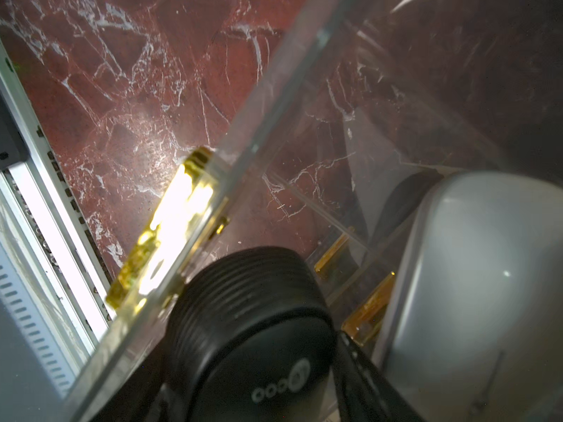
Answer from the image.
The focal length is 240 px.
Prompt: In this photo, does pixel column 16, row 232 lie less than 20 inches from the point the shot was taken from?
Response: yep

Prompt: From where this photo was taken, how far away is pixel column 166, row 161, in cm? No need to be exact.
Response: I'd estimate 24 centimetres.

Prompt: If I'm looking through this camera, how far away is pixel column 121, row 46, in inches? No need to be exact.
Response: Maybe 8 inches.

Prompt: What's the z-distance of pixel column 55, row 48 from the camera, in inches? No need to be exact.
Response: Around 8 inches.

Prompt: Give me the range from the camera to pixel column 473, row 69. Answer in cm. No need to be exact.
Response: I'd estimate 25 centimetres.

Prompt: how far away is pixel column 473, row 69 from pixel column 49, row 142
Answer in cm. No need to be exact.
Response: I get 43 centimetres.

